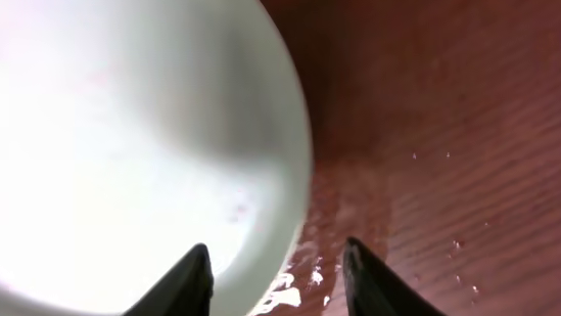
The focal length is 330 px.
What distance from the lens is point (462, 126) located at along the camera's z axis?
0.429 feet

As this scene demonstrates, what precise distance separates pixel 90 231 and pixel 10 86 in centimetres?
6.7

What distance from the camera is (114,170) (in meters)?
0.135

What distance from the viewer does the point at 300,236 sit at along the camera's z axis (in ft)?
0.464

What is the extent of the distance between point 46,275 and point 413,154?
6.57 inches

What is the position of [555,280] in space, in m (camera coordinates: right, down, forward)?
(0.113, 0.051, 0.142)

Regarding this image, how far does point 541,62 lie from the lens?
0.125 meters

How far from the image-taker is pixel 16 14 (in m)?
0.123

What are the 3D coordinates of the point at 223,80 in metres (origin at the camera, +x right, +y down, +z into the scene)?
(-0.022, -0.030, 0.128)

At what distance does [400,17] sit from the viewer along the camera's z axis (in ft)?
0.404

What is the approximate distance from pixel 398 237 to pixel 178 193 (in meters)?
0.093

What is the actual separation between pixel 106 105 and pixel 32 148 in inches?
1.48

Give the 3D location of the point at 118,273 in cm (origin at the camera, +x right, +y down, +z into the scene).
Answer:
(-7.2, 5.1, 14.5)

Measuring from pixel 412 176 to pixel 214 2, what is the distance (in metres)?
0.102

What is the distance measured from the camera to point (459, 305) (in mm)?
146

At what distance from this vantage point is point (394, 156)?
0.439 feet

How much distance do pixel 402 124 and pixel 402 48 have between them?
29mm

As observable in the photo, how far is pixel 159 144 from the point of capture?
0.431 feet
